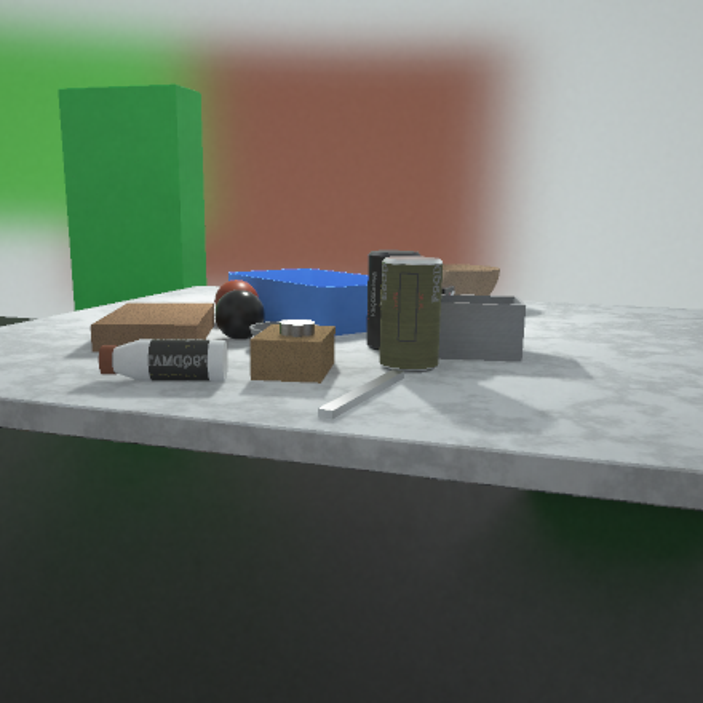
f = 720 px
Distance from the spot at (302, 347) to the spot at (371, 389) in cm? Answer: 9.2 cm.
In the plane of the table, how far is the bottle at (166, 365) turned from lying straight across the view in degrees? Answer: 3°.
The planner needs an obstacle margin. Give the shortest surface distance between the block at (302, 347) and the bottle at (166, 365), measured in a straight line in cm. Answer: 2.5 cm.
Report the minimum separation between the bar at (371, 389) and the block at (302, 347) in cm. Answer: 5.3 cm.
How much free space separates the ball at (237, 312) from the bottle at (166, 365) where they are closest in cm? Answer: 18.3 cm.
